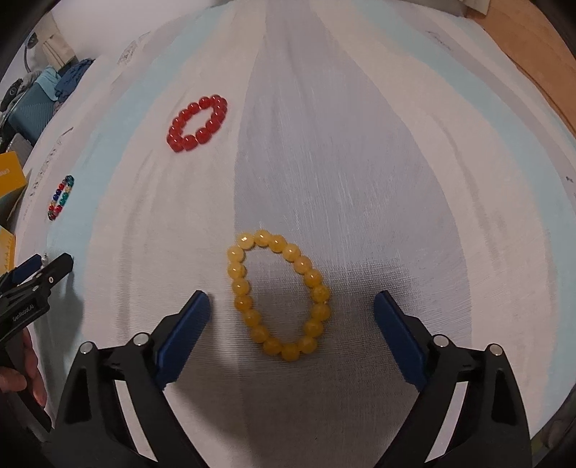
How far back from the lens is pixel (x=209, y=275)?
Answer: about 4.9 inches
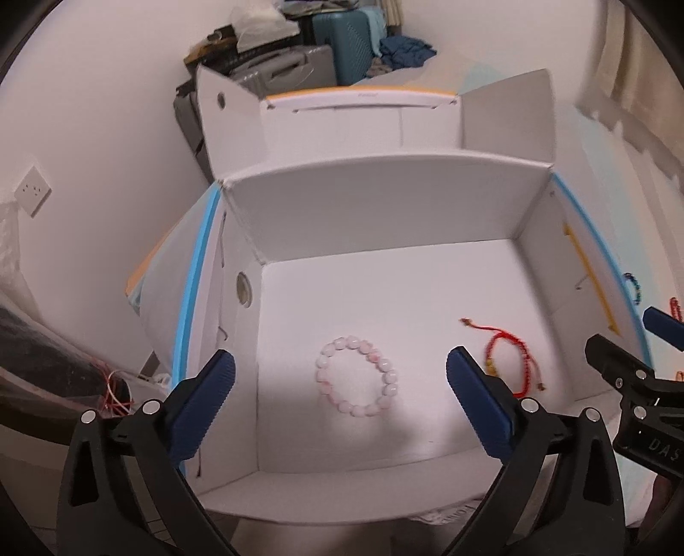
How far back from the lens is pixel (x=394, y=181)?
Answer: about 8.4 inches
